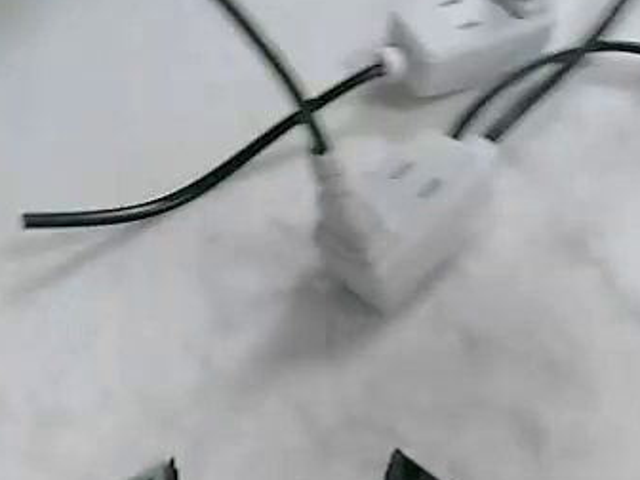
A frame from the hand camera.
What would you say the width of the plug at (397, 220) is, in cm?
4.7cm

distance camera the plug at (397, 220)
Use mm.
232mm

